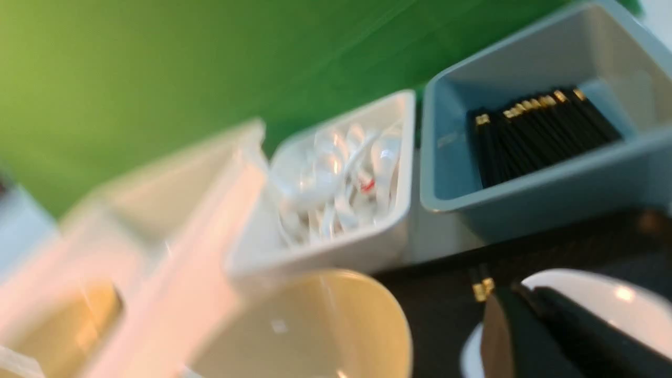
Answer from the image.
Depth estimate for the spot at pixel (76, 186), please. No need to be exact. Reply in plain English.
=> The spot at pixel (76, 186) lies at roughly 909 millimeters from the camera.
Where along the depth axis is the spot at pixel (611, 104), counting from the camera? No need to be exact. Reply in plain English.
=> The z-distance from the camera to the spot at pixel (611, 104) is 530 millimeters.
Can you tell how far the spot at pixel (301, 228) is from the camera? No need to be exact. Reply in plain English.
=> The spot at pixel (301, 228) is at a depth of 551 millimeters.
Identify the one closer to the camera: the spot at pixel (245, 88) or the spot at pixel (454, 31). Reply in plain English.
=> Comparing how far the spot at pixel (245, 88) and the spot at pixel (454, 31) are from the camera, the nearer is the spot at pixel (454, 31).
How far is the spot at pixel (260, 68) from me, looking through this camera? No need to be exact. Reply in plain English.
=> Measured from the camera, the spot at pixel (260, 68) is 696 millimeters away.
